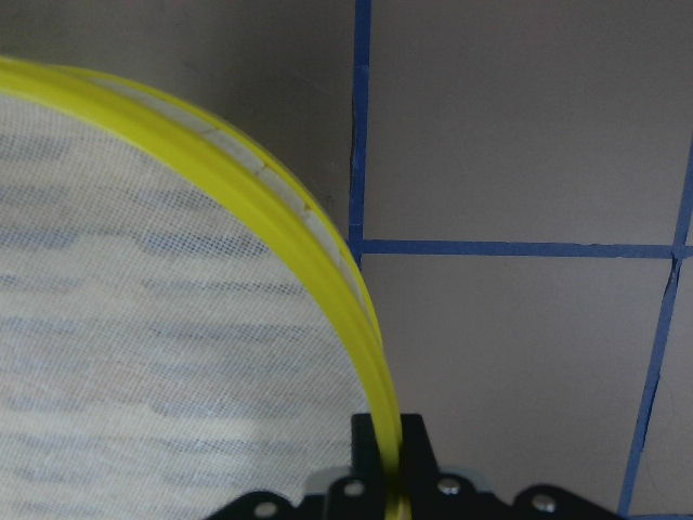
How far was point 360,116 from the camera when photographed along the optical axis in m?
0.326

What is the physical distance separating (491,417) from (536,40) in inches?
10.76

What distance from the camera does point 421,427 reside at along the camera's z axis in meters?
0.147

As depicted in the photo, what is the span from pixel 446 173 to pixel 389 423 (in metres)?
0.238

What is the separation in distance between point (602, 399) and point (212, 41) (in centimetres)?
38.2

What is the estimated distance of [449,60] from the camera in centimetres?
31.9

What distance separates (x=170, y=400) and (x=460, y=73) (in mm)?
263

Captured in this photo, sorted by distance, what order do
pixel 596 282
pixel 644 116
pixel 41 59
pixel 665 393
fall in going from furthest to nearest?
pixel 665 393 → pixel 596 282 → pixel 644 116 → pixel 41 59

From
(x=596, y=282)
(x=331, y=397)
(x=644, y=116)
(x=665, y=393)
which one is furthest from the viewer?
(x=665, y=393)

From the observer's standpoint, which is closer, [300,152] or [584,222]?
[300,152]

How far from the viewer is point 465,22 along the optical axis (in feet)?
1.029

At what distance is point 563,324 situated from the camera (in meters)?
0.372

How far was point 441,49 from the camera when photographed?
31.7 cm

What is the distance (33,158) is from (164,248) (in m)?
0.042

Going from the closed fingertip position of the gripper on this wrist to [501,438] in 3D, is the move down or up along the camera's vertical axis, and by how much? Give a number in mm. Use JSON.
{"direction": "down", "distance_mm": 84}

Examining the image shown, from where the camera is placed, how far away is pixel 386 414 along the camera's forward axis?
0.419ft

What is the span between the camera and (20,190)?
0.459 feet

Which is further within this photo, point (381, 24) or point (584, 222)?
point (584, 222)

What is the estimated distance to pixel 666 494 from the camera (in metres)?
0.419

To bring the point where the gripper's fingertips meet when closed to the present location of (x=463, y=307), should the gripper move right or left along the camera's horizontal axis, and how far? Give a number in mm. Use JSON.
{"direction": "right", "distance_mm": 70}

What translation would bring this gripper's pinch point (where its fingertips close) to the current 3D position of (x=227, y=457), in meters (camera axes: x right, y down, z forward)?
(-0.052, 0.007, 0.006)

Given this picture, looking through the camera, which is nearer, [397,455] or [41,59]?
[397,455]

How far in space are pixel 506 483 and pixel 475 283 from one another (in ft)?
0.580

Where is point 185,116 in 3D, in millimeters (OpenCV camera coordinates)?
(-40, -33, 118)

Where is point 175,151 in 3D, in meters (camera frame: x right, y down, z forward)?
(-0.038, -0.023, 0.108)

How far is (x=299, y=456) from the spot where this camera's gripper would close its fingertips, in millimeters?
30

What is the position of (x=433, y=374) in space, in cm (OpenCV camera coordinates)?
(6.1, 8.9, 37.8)
